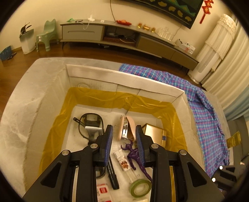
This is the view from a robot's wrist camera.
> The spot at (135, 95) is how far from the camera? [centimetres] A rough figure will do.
Depth: 17 cm.
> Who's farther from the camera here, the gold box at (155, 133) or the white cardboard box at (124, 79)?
The gold box, I'd say.
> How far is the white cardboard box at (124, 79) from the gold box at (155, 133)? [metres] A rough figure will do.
Roughly 0.12 m in a straight line.
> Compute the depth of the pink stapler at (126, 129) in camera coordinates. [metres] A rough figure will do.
Close to 0.19 m.
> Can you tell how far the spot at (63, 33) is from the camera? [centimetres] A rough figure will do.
87 cm or so.
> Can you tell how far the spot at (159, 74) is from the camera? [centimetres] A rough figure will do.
Roughly 35 cm.
